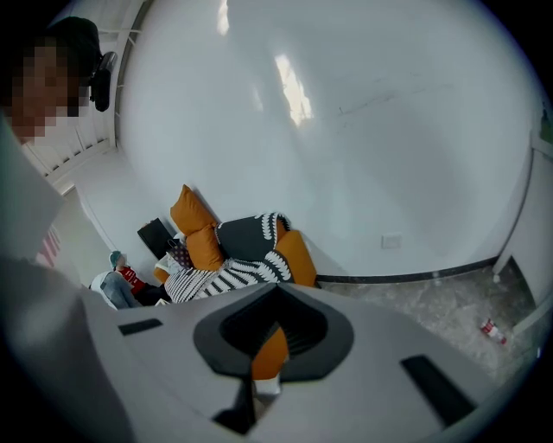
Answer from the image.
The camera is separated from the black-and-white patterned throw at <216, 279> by eighty-two centimetres.
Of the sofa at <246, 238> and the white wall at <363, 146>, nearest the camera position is the white wall.
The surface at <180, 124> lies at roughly fifty-seven centimetres from the camera.
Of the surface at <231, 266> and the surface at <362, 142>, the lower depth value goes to the surface at <362, 142>.
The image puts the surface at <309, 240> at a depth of seventy centimetres.
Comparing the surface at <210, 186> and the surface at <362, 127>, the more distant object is the surface at <210, 186>.
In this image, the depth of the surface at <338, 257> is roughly sixty-nine centimetres.
